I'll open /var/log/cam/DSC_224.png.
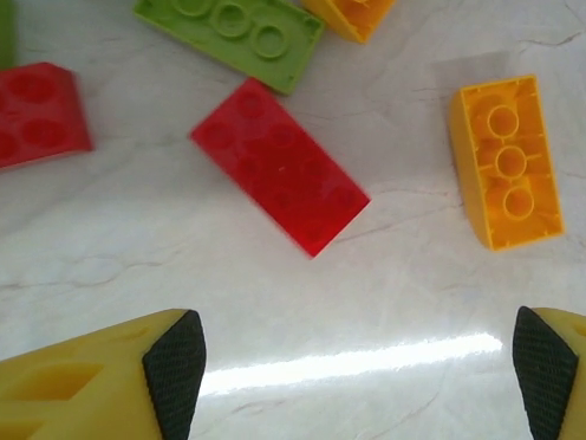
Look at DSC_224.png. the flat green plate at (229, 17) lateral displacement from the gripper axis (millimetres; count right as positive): -47
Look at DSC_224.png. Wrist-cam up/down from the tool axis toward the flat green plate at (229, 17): up
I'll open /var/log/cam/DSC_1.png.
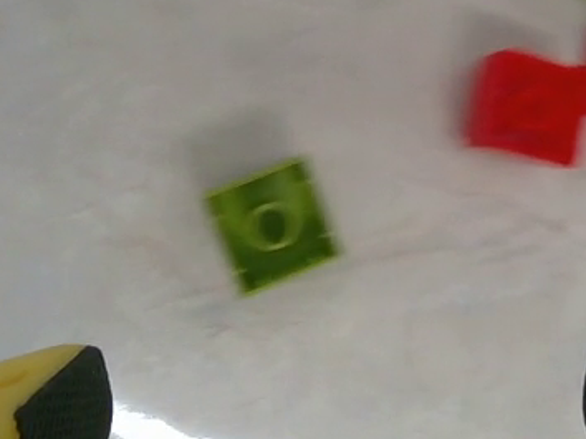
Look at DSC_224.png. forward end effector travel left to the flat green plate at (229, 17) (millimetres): 111
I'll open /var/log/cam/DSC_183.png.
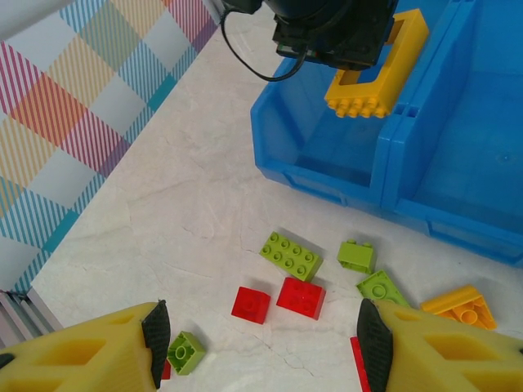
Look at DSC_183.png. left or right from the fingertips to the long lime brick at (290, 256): right
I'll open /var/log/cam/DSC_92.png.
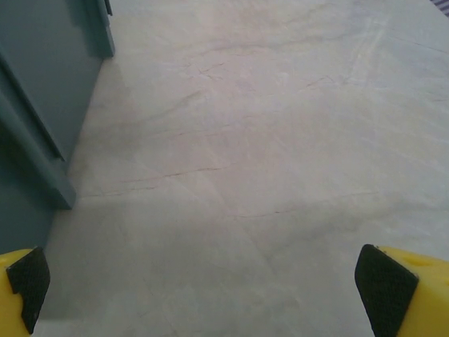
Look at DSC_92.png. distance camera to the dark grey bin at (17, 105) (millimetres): 122
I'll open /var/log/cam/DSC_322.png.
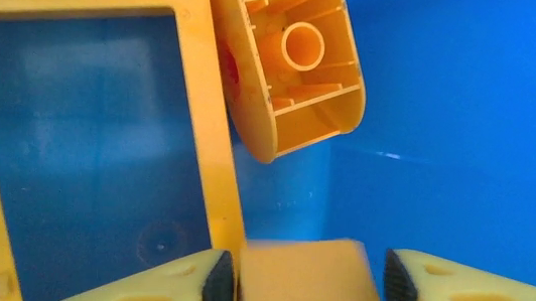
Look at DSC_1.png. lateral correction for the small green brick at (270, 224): left
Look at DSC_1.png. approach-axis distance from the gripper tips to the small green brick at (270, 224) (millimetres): 88
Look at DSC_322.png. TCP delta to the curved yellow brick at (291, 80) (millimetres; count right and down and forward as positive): -5, -30, 48
